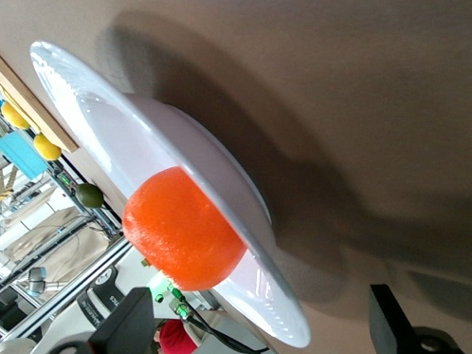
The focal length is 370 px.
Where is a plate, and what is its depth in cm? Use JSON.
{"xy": [104, 124], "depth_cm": 23.1}
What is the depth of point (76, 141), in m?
0.69
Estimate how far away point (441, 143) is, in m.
0.09
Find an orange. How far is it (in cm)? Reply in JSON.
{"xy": [172, 222], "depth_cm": 18.1}
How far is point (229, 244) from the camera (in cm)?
19.1
